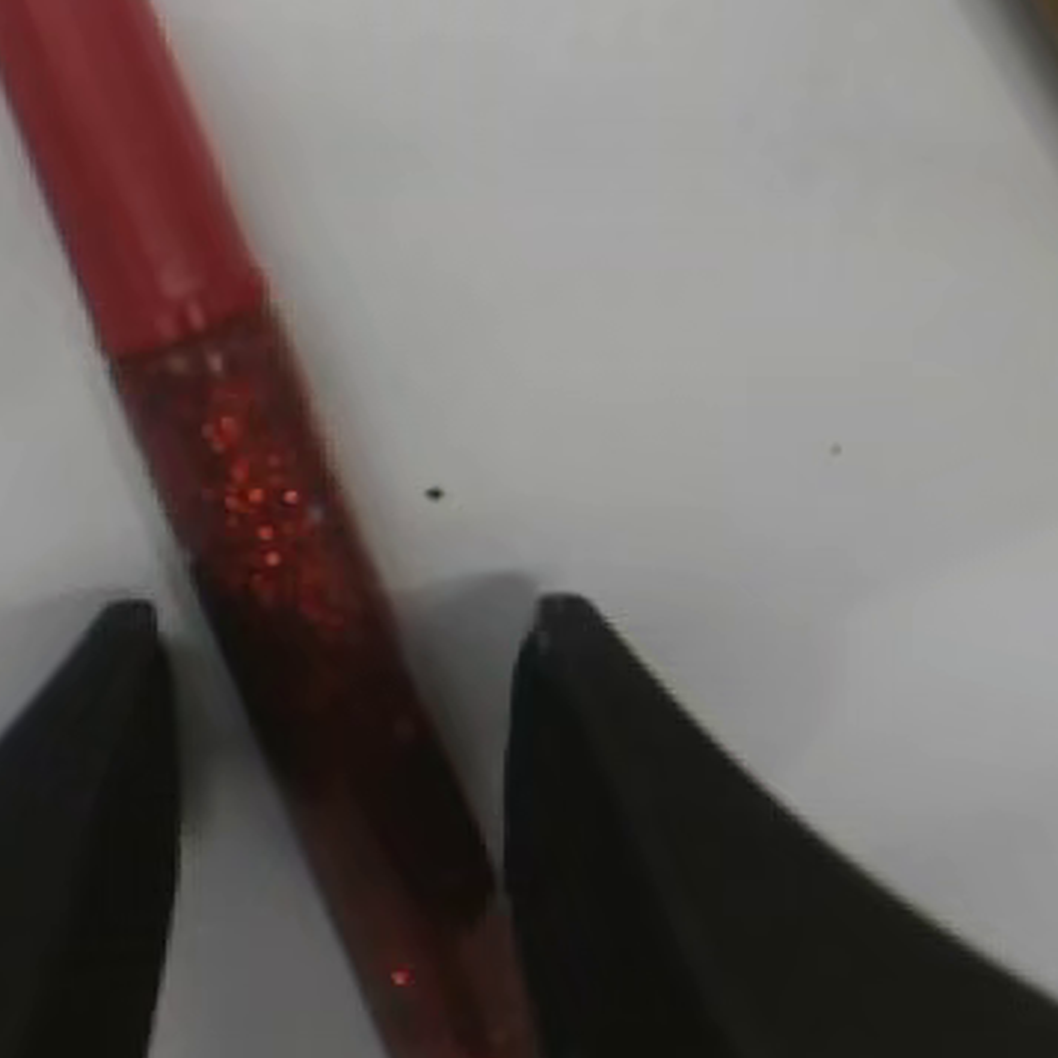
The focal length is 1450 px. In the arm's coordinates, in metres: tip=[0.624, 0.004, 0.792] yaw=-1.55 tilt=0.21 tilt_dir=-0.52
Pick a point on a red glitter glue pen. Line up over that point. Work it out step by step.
Red glitter glue pen: at (211, 425)
Spot straight below the gripper: (335, 642)
Error right in the picture ≈ -0.010 m
Error up in the picture ≈ 0.021 m
Picture right, in the arm's axes = (cos(yaw), sin(yaw)) = (cos(-1.55), sin(-1.55)) = (0.021, -1.000)
Picture up, in the arm's axes = (-sin(yaw), cos(yaw)) = (1.000, 0.021)
Move = error right × picture right + error up × picture up = -0.010 × (0.021, -1.000) + 0.021 × (1.000, 0.021) = (0.021, 0.010) m
Target = tip + move = (0.624, 0.004) + (0.021, 0.010) = (0.645, 0.014) m
Distance to move = √(0.021² + 0.010²) = 0.023 m
Lined up to begin with (within 0.02 m)? 0.023 ≥ 0.02, so no
